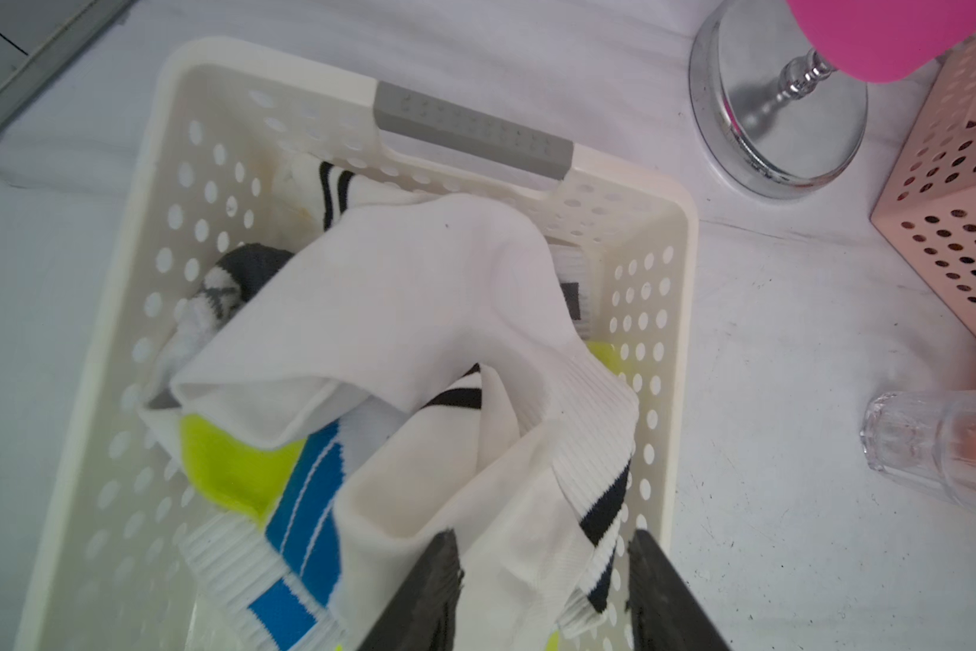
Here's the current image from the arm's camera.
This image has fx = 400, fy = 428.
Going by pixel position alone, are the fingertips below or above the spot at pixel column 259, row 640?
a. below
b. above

b. above

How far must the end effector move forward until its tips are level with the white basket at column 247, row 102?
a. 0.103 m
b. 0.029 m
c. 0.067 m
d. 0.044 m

a. 0.103 m

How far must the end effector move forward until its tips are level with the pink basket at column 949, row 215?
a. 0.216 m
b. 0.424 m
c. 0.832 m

a. 0.216 m

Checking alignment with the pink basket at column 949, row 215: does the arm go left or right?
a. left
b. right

b. right

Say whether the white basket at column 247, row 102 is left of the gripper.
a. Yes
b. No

a. Yes

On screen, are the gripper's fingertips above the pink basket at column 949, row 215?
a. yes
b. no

b. no

